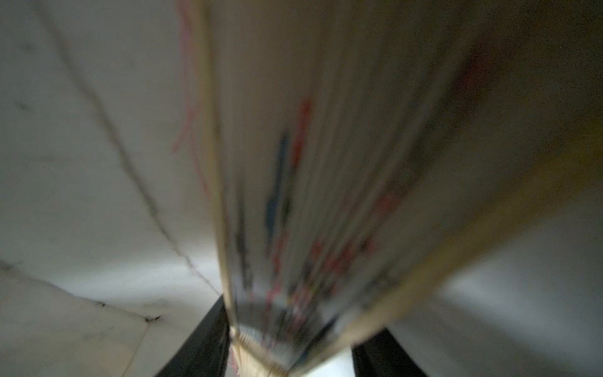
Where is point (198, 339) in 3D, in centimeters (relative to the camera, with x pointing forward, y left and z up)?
(6.7, 3.0, -4.6)

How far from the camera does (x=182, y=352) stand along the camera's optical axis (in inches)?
2.50

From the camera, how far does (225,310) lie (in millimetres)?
83

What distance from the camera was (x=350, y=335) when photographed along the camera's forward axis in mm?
84

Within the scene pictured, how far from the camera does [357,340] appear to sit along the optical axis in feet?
0.257

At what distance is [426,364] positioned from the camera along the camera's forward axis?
5.93 inches

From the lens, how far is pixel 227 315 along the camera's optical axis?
0.086 m

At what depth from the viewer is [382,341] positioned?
2.61 inches

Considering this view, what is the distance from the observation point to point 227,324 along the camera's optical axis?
0.282 feet

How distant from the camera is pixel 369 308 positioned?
0.284 ft
